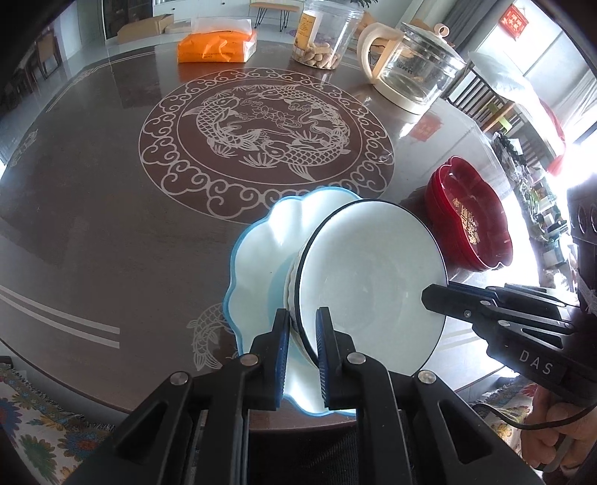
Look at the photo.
camera to the scalloped blue-edged white plate near x=268, y=246 longer than camera to the point at x=206, y=386?
yes
Given 0.7m, is the point at x=426, y=128 nearer the camera than that?
yes
the depth at the point at x=367, y=121? Report lengths in m.
0.314
For this image, is the camera closer to the point at x=308, y=177 or not, when compared with the point at x=275, y=344?
no
Could you estimate how far the point at x=193, y=197 is from the camera? Report lengths in m.
0.207
Estimate, in the real 3D scene, the distance from the point at x=426, y=128 to the scalloped blue-edged white plate near x=268, y=246. Report lengths in m.
0.427
What's the range from the camera to the point at x=404, y=146? Report lengths in m.
0.316
